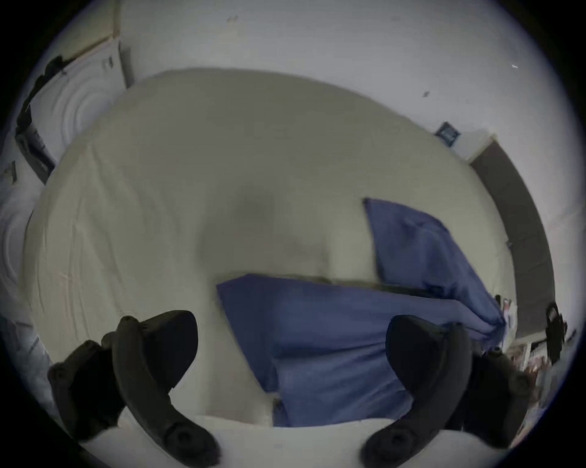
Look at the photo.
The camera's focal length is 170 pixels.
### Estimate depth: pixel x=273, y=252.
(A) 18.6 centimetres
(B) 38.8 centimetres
(A)

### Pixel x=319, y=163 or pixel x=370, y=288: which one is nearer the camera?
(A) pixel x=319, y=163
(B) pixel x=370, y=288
(B)

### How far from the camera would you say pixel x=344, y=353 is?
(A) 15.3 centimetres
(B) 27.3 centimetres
(A)

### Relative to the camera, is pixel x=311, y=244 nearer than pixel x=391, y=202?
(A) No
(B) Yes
(B)

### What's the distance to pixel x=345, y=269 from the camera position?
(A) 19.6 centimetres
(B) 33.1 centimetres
(A)

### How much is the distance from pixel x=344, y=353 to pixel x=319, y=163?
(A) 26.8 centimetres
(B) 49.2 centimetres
(A)

